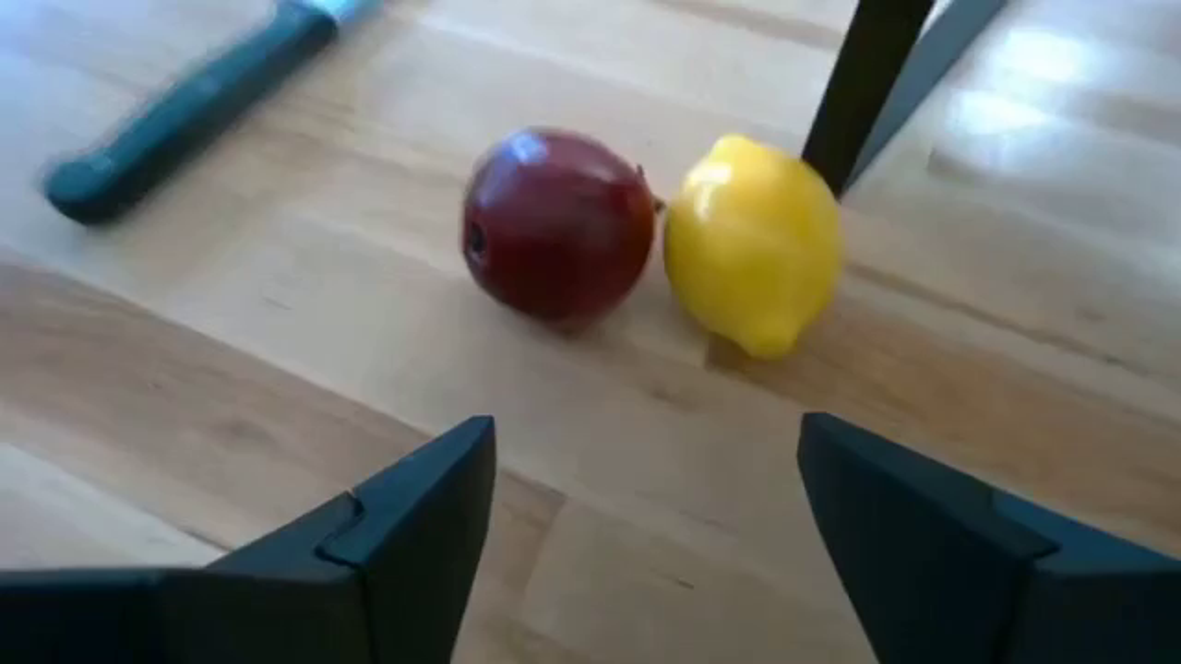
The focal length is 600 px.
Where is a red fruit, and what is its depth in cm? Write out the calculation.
Position in the image: (560, 224)
Edges: (469, 186), (645, 266)
Size in the image = sqrt((645 - 469)^2 + (266 - 186)^2) = 193 px
True size: about 4.6 cm
Distance = focal length * true size / size in the image = 600 * 4.6 / 193 = 14.3 cm
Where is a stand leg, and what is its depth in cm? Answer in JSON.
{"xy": [864, 83], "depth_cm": 14.8}
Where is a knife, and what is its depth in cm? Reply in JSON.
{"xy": [176, 111], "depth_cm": 18.7}
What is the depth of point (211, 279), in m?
0.17
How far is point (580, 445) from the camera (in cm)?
15.2
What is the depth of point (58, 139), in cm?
19.5
